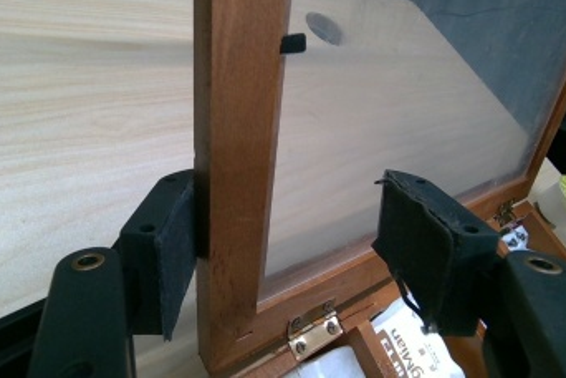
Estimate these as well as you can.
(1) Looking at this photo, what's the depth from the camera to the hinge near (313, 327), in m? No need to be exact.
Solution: Depth: 0.14 m.
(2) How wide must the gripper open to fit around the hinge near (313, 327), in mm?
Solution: 13 mm wide.
